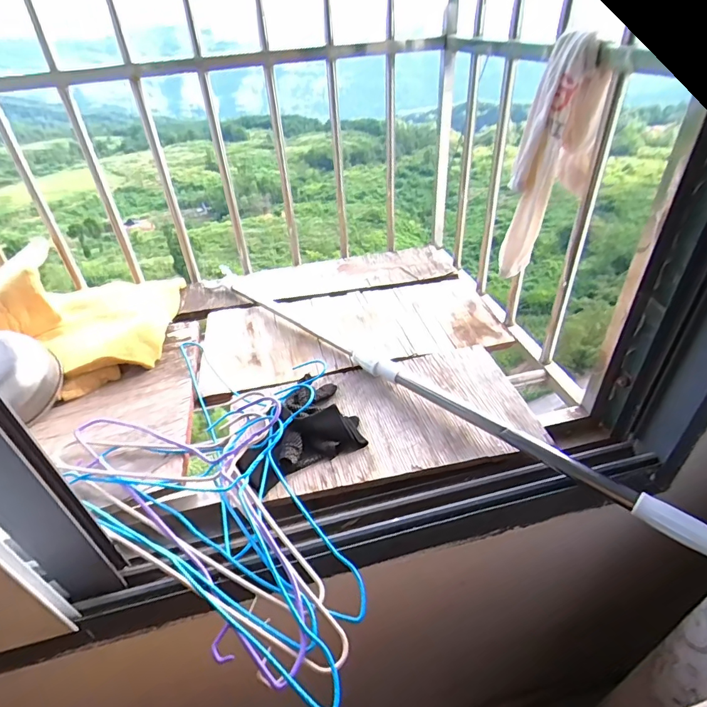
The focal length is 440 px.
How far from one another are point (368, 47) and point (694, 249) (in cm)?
66.5

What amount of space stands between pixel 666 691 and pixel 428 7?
1126 mm

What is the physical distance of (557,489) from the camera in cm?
50.0

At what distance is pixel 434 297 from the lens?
0.838m

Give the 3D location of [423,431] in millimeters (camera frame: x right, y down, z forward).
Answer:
(93, 104, 586)

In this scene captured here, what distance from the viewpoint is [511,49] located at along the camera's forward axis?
62.7cm

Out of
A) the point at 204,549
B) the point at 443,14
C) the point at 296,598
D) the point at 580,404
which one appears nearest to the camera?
the point at 296,598

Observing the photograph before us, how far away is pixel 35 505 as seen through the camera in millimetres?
366

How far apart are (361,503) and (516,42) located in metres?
0.660

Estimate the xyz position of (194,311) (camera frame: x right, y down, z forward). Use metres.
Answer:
(-0.310, -0.081, 0.856)

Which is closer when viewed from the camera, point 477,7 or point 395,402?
point 395,402

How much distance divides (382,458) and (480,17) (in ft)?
2.291

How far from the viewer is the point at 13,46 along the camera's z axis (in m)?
0.878

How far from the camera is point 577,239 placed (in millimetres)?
559

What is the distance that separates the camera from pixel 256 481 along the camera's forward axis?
52.8 centimetres

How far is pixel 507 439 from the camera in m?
0.538

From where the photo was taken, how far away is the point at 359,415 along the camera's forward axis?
616 mm

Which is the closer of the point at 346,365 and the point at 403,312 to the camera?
the point at 346,365

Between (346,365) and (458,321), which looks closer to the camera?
(346,365)

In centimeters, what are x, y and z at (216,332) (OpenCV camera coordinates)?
(-24.5, -3.8, 78.6)

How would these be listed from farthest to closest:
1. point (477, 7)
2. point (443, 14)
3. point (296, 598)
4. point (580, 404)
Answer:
point (443, 14) > point (477, 7) > point (580, 404) > point (296, 598)

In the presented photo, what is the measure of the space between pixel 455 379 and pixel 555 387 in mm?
157

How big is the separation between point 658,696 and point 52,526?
0.694 metres
